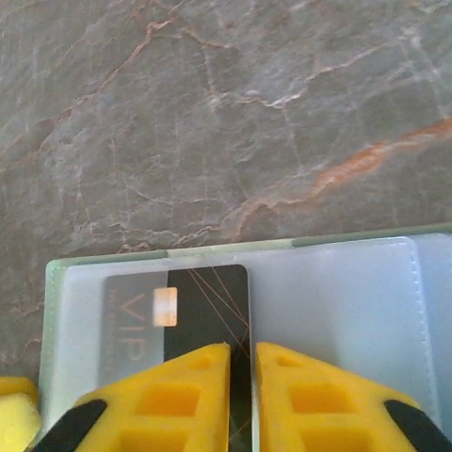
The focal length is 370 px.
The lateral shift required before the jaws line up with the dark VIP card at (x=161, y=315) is 2.5 cm left.
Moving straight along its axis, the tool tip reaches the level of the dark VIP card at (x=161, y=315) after 1.8 cm.
